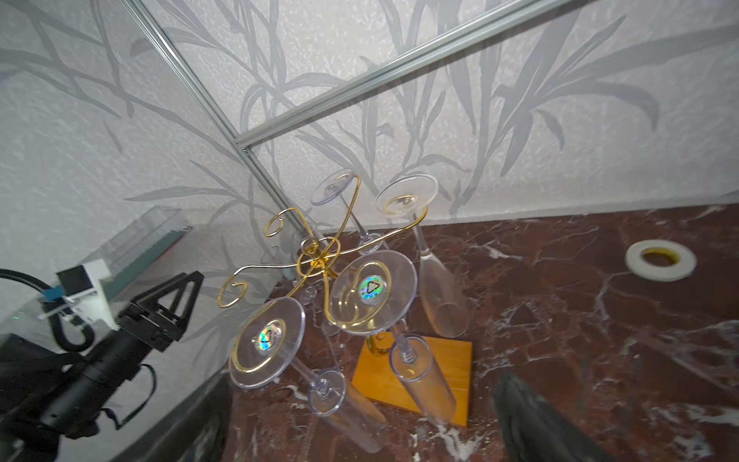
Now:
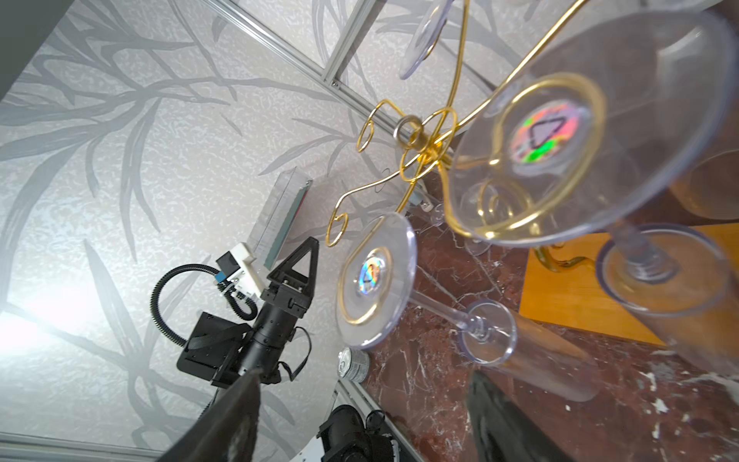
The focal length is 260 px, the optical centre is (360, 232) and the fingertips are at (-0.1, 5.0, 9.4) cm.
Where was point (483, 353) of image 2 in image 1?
[322, 407]
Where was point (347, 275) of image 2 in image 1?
[246, 333]
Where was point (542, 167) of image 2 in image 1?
[369, 301]
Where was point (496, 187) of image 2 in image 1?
[352, 303]
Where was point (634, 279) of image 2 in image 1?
[402, 361]
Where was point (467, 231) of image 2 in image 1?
[334, 322]
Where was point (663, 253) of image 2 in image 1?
[413, 348]
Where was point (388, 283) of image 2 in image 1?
[279, 346]
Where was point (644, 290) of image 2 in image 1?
[405, 367]
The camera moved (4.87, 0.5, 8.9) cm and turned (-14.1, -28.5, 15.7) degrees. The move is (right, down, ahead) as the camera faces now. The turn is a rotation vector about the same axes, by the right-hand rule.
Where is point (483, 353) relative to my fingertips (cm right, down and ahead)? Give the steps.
Same point in image 1: (322, 407)
Lens distortion: small, but non-square pixels can throw off triangulation
Depth by eye: about 18.2 cm
Right of the camera: about 8.7 cm
Down from the camera: about 7.9 cm
From the fingertips = (right, down, depth) - fingertips = (8.7, 7.9, 18.2) - (-0.1, 5.0, 9.4) = (8.8, 2.9, 8.8) cm
Between the fingers? no
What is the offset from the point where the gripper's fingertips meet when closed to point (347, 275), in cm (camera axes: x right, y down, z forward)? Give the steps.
Same point in image 1: (246, 333)
Lens distortion: small
Without the rotation = (246, 333) rotated by (14.1, 28.5, -15.7) degrees = (403, 267)
Shift in x = 403 - 347 = 56 px
Pixels from centre = 403 - 360 = 43 px
Depth = (focal length * move right - pixels from centre * move ahead) / shift = (260 * 4.87 - 43 * 8.9) / 56 = (1266.2 - 382.7) / 56 = 883.5 / 56 = 15.8 cm
Right of the camera: about -0.7 cm
Down from the camera: about 2.4 cm
From the fingertips = (right, down, depth) - fingertips = (-0.7, 2.4, 15.8) - (-0.1, 5.0, 9.4) = (-0.6, -2.6, 6.4) cm
Between the fingers? no
